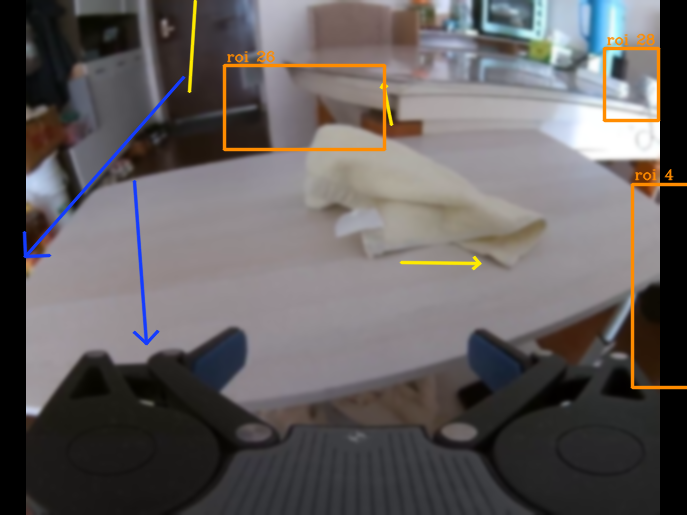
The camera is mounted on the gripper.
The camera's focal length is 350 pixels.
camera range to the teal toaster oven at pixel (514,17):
1.438 meters
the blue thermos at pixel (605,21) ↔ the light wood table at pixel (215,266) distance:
1.241 meters
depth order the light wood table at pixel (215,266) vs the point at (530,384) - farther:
The light wood table at pixel (215,266)
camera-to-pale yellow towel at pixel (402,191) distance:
0.289 meters
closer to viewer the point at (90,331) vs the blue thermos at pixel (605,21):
The point at (90,331)
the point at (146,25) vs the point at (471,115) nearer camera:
The point at (471,115)
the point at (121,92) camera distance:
2.156 meters
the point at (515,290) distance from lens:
0.243 meters
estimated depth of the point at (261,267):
0.282 meters
